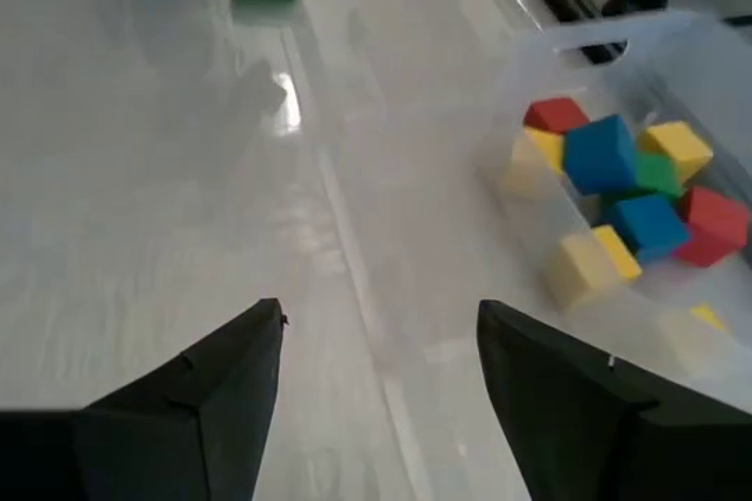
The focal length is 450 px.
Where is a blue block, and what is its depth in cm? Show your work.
Location: (599, 146)
Endpoints: (596, 121), (603, 192)
Apparent size = √((603 - 596)² + (192 - 121)²) = 71 px
Real size ≈ 4.1 cm
Distance = focal length · real size / apparent size = 450 · 4.1 / 71 = 26.0 cm
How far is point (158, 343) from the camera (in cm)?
23.6
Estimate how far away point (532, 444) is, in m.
0.082
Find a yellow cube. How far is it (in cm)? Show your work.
Location: (670, 139)
Endpoints: (653, 126), (697, 170)
Apparent size = √((697 - 653)² + (170 - 126)²) = 62 px
Real size ≈ 3.8 cm
Distance = focal length · real size / apparent size = 450 · 3.8 / 62 = 27.6 cm
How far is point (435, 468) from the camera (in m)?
0.210
